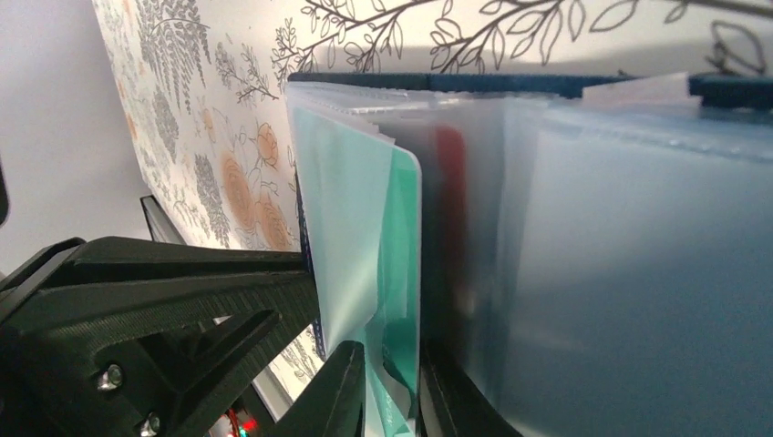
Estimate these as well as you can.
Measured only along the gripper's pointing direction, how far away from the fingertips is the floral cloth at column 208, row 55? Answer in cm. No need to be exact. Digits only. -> 11
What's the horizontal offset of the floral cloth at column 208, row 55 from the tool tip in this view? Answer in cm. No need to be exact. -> 9 left
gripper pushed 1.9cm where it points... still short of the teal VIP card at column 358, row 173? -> No
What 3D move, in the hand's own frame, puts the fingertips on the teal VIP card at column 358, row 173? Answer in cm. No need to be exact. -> 1 left, then 5 up, then 1 forward
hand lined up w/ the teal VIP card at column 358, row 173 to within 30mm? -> No
